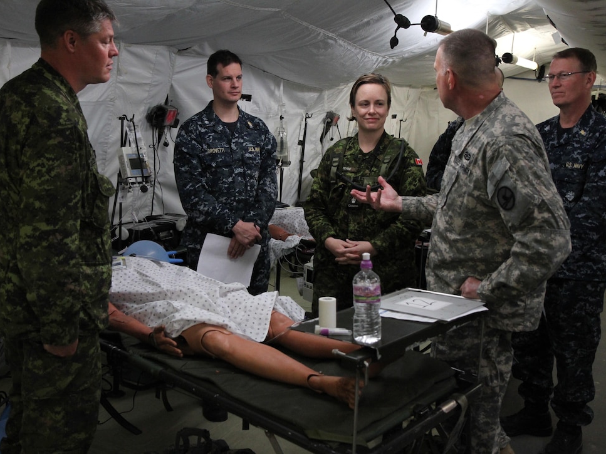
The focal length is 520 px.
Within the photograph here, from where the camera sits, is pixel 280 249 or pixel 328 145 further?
pixel 328 145

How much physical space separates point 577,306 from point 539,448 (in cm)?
73

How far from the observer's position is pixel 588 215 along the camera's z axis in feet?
7.59

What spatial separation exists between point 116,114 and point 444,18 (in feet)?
10.6

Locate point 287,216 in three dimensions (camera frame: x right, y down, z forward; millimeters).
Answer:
(-153, -108, 5313)

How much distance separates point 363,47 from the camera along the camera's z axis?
524cm

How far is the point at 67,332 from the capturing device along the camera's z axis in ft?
4.92

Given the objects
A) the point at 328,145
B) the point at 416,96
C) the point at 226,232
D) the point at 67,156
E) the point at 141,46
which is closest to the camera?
the point at 67,156

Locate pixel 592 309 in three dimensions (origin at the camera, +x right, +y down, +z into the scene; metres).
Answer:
(1.29, 0.37, 2.33)

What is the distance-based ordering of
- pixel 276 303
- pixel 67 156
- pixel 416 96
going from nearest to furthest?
pixel 67 156 → pixel 276 303 → pixel 416 96

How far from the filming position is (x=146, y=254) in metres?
2.98

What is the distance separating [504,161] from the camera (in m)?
1.57

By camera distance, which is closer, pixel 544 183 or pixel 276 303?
pixel 544 183

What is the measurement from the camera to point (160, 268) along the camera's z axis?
2669 millimetres

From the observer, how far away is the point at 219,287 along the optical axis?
2.40 m

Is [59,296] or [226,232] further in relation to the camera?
[226,232]

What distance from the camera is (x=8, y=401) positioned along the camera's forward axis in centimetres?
236

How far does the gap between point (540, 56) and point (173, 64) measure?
657cm

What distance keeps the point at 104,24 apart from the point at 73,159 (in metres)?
0.43

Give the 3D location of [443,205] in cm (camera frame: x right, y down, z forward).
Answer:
(49, -8, 184)

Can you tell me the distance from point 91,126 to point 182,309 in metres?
2.07

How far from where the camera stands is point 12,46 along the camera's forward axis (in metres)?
3.11

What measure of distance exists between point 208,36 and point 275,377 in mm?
2982
